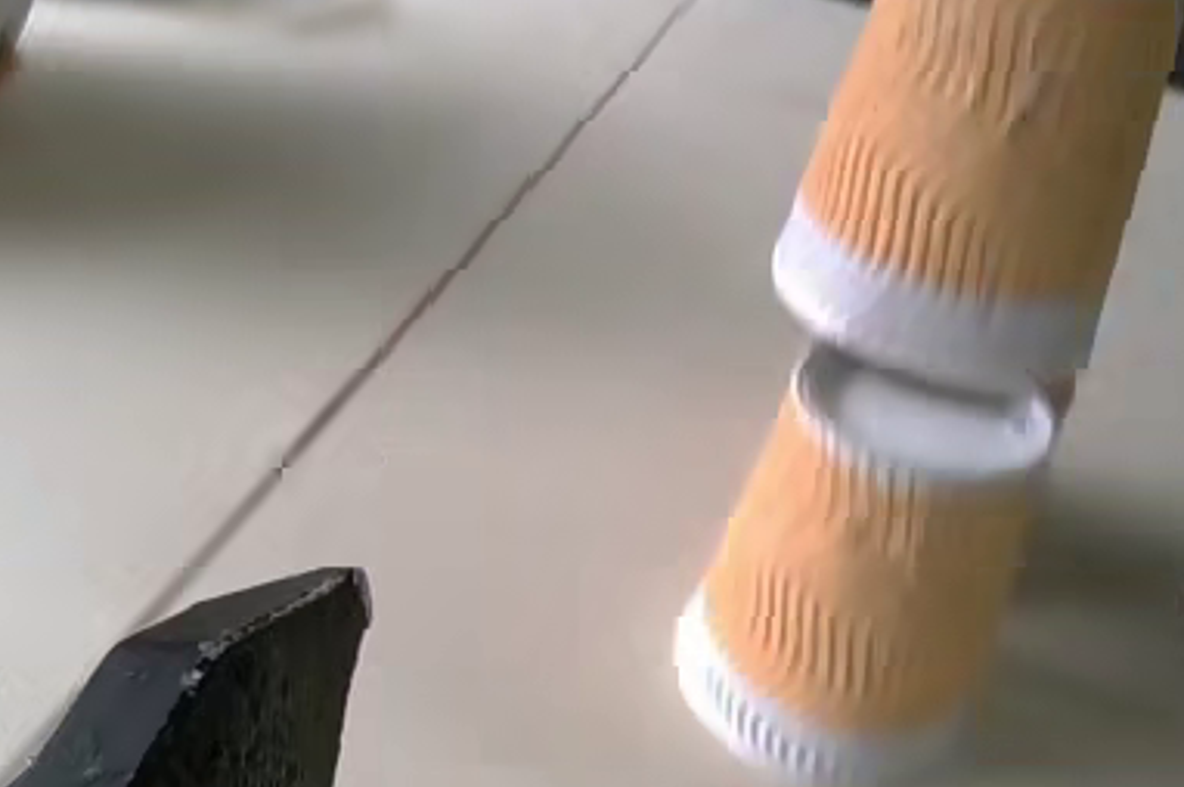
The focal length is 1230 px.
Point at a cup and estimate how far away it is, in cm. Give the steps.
Pixel: (965, 199)
Opposite edges: (845, 79), (1143, 165)
Size in pixels = √((1143 - 845)² + (165 - 79)²) = 310 px
Actual size ≈ 5.8 cm
Distance = focal length × actual size / size in pixels = 1230 × 5.8 / 310 = 23.0 cm
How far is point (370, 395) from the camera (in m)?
0.341
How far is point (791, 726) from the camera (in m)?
0.261
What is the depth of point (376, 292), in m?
0.378
